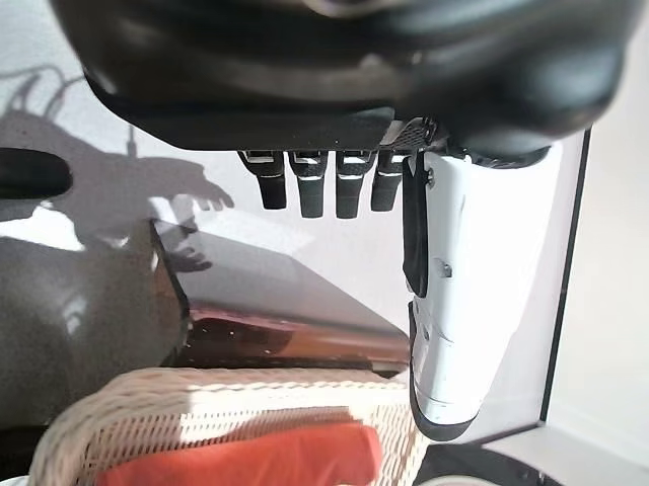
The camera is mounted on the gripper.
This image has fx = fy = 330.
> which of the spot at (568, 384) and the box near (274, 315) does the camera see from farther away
spot at (568, 384)
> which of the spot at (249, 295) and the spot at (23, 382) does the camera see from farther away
spot at (23, 382)
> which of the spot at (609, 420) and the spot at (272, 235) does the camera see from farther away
spot at (609, 420)
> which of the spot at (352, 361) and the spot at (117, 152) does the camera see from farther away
spot at (117, 152)
